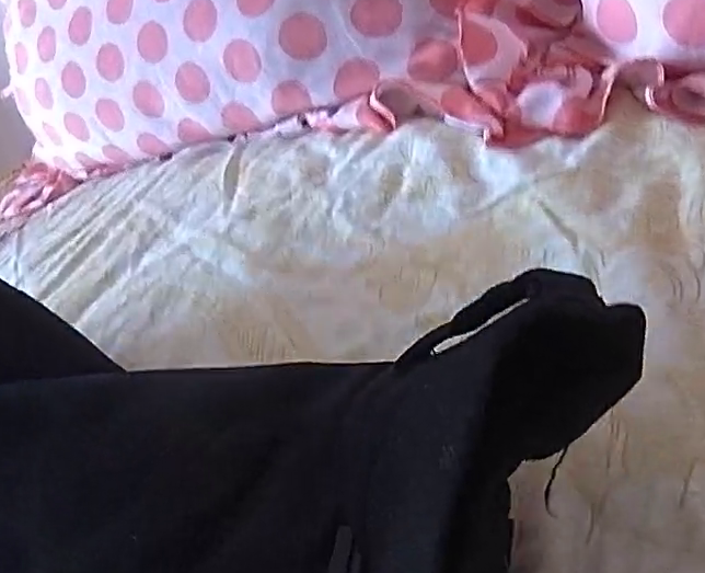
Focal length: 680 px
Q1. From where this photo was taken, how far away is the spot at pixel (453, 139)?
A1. about 12.5 inches

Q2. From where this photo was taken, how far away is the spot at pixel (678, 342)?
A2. about 7.2 inches

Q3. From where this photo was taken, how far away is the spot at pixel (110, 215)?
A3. about 17.2 inches

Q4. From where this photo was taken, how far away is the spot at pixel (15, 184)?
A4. about 24.7 inches

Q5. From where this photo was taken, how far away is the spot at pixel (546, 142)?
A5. about 11.3 inches

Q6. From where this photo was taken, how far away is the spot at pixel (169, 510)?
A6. about 6.9 inches

